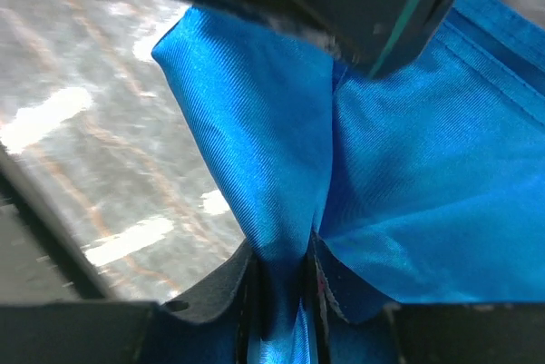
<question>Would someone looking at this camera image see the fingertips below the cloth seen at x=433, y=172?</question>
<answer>yes</answer>
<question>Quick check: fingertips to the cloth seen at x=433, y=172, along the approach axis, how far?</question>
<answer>0.7 centimetres</answer>
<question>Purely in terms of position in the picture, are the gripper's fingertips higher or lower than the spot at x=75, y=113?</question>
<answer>lower</answer>
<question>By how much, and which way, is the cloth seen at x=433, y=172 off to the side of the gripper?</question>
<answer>5.5 centimetres to the right</answer>
